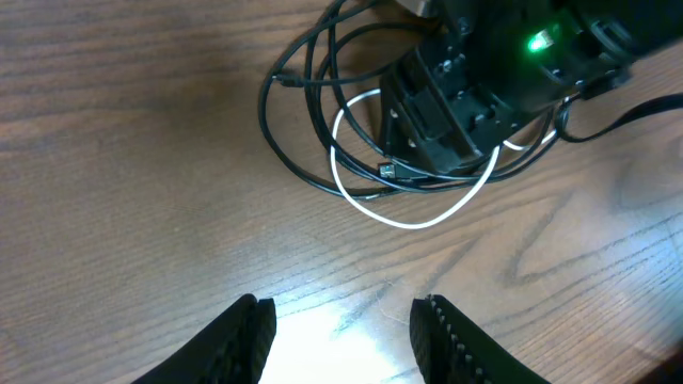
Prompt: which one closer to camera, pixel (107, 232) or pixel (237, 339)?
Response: Pixel (237, 339) is in front.

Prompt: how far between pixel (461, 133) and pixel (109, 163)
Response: 9.0 inches

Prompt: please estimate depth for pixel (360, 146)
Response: About 11.0 inches from the camera.

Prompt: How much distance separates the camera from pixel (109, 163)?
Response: Looks like 9.2 inches.

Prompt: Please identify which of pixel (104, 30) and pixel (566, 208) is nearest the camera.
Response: Pixel (104, 30).

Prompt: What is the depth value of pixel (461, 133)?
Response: I'd say 7.8 inches.

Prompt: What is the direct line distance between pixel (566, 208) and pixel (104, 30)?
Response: My estimate is 16.0 inches.

